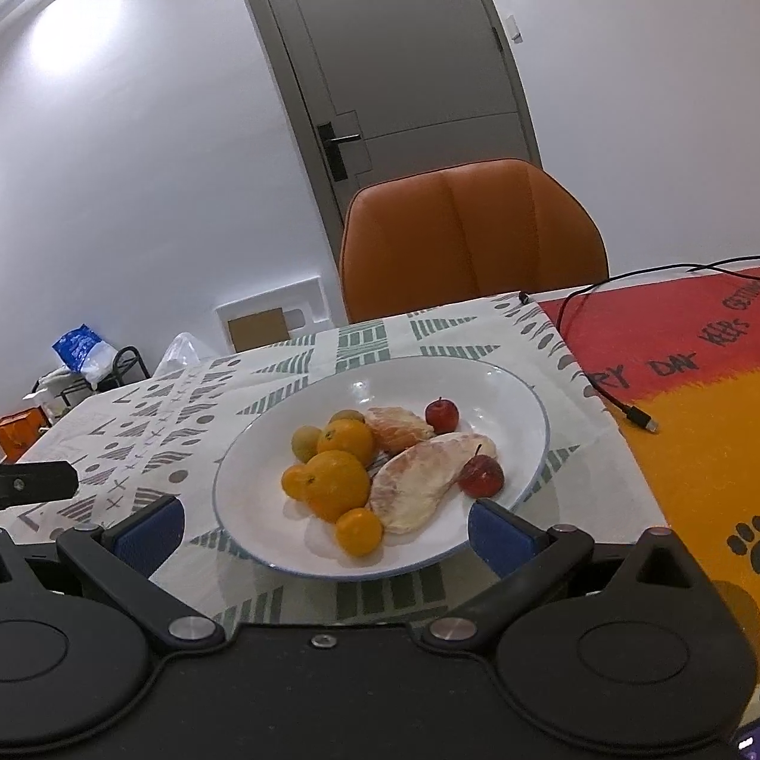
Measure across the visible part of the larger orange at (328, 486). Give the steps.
Physical span ≈ 3.8 cm
Edge pixels: (304, 500), (363, 467)
Apparent span = √((363 − 304)² + (500 − 467)²) = 68 px
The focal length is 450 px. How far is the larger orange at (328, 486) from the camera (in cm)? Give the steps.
Distance from the camera = focal length × physical span / apparent span = 450 × 3.8 / 68 = 25.1 cm
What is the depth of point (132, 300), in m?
1.86
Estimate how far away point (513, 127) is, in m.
1.34
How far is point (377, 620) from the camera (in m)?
0.20
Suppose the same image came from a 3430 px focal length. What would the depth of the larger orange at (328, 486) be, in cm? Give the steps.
Distance from the camera = focal length × physical span / apparent span = 3430 × 3.8 / 68 = 191.7 cm
